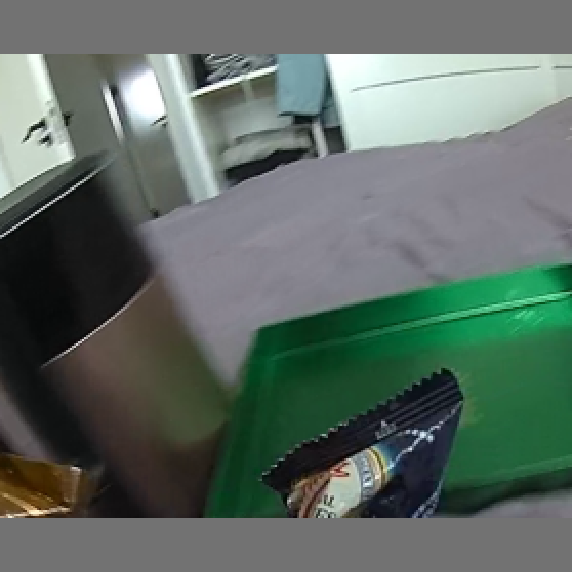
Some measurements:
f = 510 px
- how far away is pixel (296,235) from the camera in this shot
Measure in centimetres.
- about 72.1cm
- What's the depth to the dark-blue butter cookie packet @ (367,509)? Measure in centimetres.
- about 9.6cm
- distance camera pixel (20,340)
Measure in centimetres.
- about 23.9cm
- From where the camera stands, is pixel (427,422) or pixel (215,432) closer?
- pixel (427,422)
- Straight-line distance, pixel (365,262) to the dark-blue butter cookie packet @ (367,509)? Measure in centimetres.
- about 47.3cm
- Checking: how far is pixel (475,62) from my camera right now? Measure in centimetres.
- about 147.7cm
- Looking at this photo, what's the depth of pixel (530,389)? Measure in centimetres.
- about 31.6cm
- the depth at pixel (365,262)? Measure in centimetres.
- about 55.8cm
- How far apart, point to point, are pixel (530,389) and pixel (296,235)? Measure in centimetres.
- about 45.3cm
